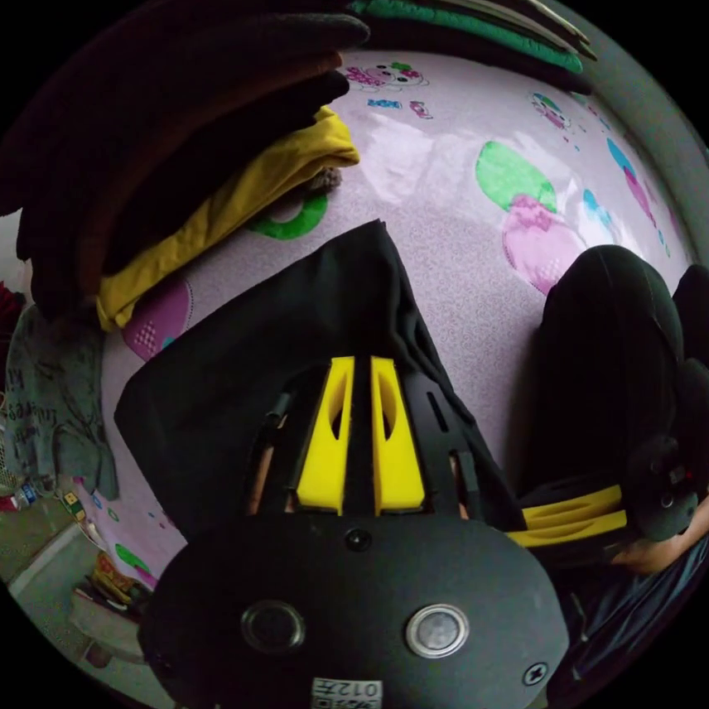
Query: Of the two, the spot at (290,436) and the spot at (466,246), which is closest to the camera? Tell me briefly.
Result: The closer one is the spot at (290,436).
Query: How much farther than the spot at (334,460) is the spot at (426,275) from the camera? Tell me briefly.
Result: About 0.123 m further away.
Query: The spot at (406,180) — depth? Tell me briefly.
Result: Approximately 0.185 m.
